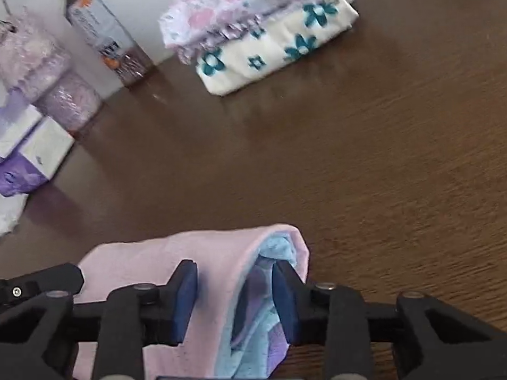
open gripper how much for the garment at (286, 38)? 4.4 cm.
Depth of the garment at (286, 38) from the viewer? 33.2 cm.
